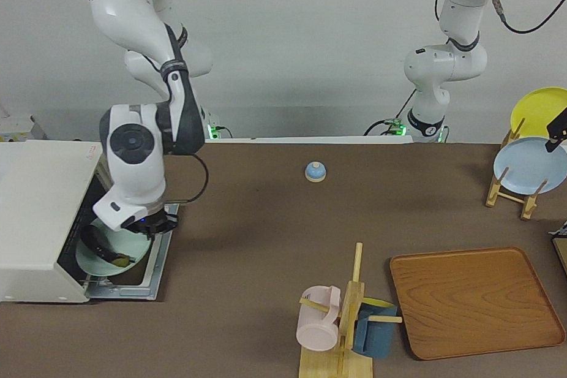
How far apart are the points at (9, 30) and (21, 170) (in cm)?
104.4
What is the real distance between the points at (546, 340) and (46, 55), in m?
2.064
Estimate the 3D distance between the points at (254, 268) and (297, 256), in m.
0.118
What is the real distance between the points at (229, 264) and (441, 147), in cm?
78.1
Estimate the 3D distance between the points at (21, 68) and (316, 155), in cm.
143.1
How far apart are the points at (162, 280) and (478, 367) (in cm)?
76.3
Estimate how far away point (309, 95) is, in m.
1.843
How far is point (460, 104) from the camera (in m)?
1.916
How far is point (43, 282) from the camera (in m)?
0.786
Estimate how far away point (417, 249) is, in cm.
101.0
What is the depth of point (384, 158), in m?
1.210
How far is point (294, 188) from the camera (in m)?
1.134
